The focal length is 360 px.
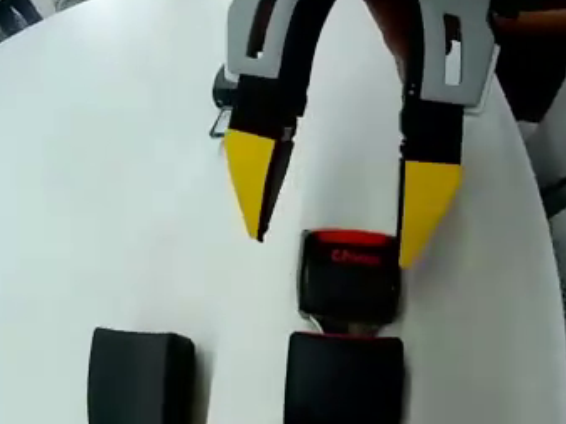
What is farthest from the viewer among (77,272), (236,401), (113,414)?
(77,272)

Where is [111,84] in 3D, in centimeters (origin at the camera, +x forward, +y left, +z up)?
(31.5, 17.2, 13.4)

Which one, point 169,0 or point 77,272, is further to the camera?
point 169,0

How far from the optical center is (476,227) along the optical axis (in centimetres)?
19.5

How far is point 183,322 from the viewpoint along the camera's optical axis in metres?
0.180

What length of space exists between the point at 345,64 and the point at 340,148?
0.103 m

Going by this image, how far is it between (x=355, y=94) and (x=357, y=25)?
0.122 metres

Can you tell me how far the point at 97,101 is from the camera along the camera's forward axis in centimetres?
30.2

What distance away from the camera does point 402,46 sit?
137 mm

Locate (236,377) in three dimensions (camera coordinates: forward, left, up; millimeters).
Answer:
(162, 24, -82)

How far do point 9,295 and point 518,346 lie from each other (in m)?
0.337

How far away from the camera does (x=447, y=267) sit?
7.23 inches

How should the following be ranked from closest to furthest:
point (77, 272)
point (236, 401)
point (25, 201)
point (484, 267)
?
point (236, 401)
point (484, 267)
point (77, 272)
point (25, 201)

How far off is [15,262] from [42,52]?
39.1cm

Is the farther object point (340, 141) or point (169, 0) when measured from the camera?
point (169, 0)

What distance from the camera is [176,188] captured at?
0.751 ft

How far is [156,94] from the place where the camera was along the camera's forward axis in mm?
291

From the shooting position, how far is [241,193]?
14.6 cm

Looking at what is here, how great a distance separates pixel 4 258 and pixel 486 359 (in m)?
0.340

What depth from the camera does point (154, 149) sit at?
0.252 meters

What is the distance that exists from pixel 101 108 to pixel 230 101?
0.134 meters

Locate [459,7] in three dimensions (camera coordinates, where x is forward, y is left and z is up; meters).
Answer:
(0.101, -0.061, 0.076)

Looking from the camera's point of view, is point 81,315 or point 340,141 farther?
point 340,141
